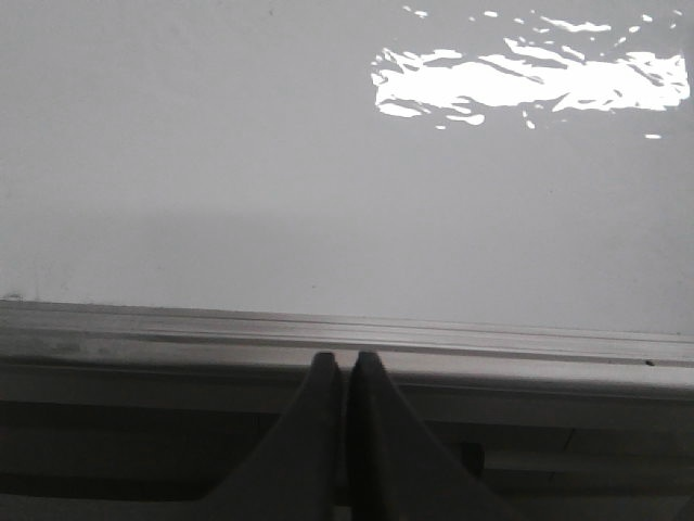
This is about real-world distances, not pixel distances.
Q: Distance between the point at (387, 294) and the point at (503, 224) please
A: about 0.049m
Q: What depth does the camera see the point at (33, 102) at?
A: about 0.198m
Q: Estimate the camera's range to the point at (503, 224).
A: about 0.192m
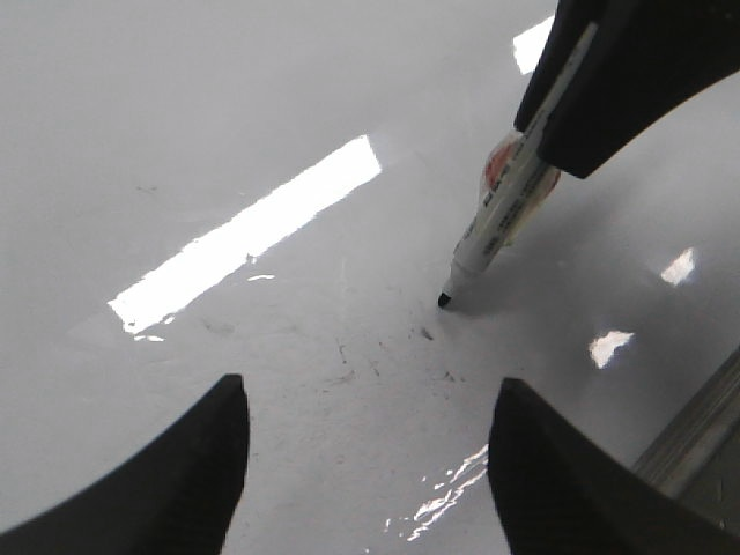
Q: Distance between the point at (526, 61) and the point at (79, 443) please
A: about 0.285m
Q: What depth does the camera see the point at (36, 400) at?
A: about 0.207m
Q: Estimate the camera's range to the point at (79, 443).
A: about 0.203m
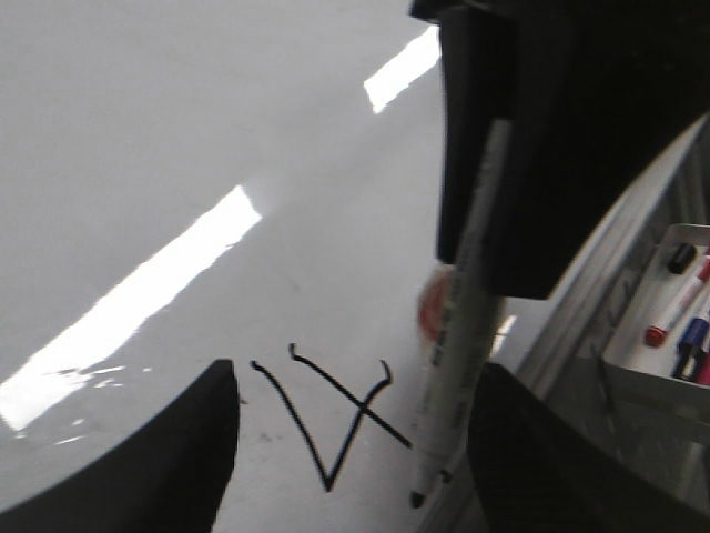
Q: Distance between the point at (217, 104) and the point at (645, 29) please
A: about 0.262m
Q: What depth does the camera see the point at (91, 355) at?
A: about 0.233m
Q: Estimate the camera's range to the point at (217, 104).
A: about 0.327m
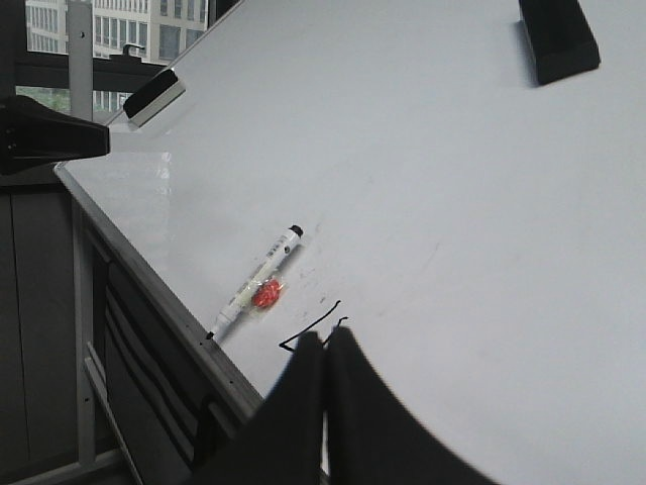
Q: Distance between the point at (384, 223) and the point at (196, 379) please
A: about 0.243m
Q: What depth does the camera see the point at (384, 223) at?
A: about 0.445m
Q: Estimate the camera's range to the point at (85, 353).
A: about 1.121m
